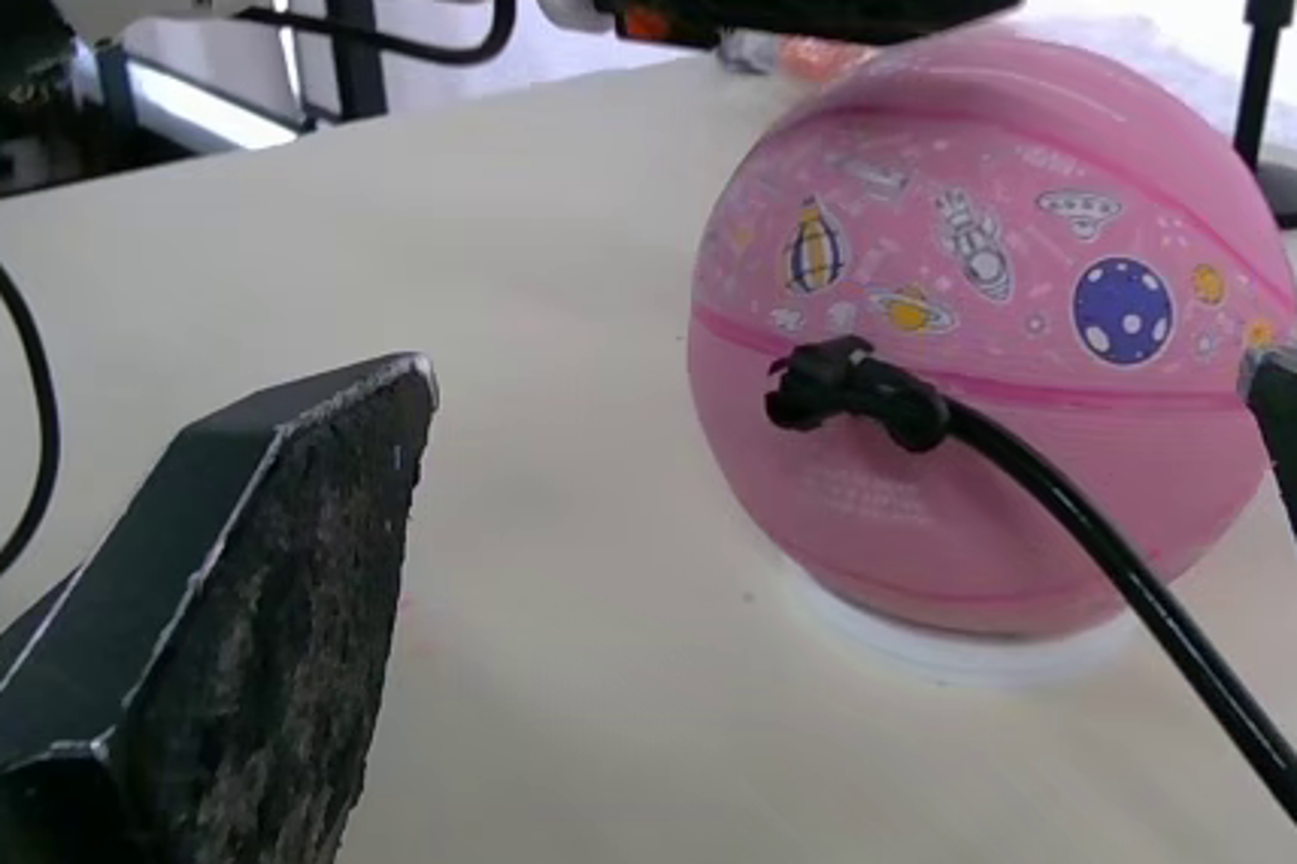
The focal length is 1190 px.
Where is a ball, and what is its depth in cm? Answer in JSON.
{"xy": [998, 204], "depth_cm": 28.6}
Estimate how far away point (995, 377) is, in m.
0.280
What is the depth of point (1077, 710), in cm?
31.7
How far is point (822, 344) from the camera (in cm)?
27.1
